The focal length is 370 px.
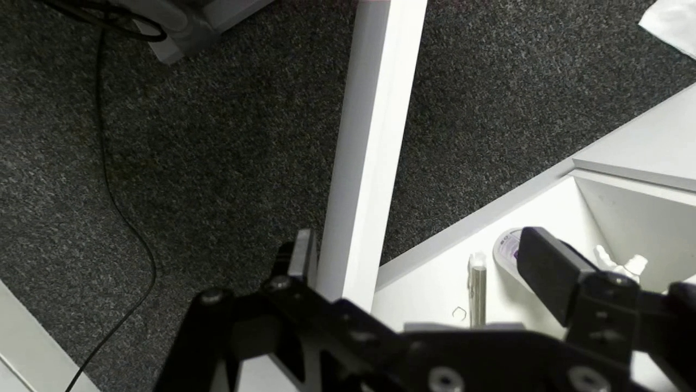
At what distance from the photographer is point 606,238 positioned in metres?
0.70

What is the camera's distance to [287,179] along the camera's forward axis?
0.84m

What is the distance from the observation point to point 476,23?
78.5 cm

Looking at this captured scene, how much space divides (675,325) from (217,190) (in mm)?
829

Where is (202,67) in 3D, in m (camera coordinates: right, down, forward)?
(-0.296, -0.272, 0.789)

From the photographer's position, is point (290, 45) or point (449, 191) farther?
point (449, 191)

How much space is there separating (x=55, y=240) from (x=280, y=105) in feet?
1.99

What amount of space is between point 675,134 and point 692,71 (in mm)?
379

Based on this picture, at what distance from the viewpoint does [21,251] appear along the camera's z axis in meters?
0.86

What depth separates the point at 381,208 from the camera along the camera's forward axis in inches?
7.82

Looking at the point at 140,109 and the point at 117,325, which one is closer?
the point at 140,109

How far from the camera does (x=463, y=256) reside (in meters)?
0.72

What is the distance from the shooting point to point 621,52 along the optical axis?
0.81 meters

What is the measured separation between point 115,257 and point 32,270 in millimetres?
196

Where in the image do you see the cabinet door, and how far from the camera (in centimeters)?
(370, 147), 19.0 centimeters

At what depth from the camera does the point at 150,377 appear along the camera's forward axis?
3.064ft

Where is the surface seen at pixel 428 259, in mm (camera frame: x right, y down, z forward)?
(169, 125, 729)

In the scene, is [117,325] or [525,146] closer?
[525,146]
